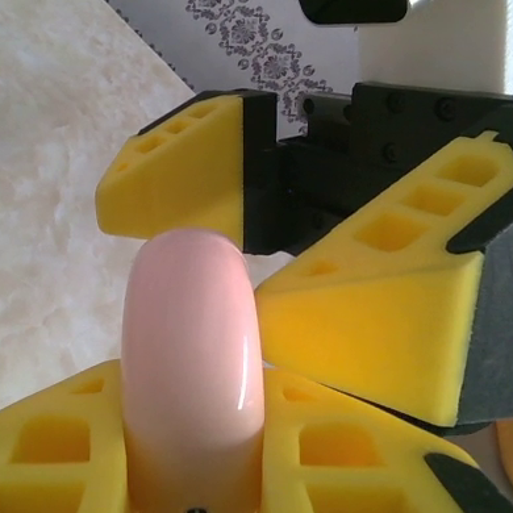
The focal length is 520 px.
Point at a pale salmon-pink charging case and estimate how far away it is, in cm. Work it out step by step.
Location: (188, 334)
Opposite edges: (121, 373), (263, 373)
Size in the image = 263 - 121 = 142 px
Real size ≈ 1.9 cm
Distance from the camera = focal length × real size / size in the image = 520 × 1.9 / 142 = 7.0 cm
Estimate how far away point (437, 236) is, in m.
0.090
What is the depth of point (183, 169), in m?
0.172
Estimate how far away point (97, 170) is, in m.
0.425
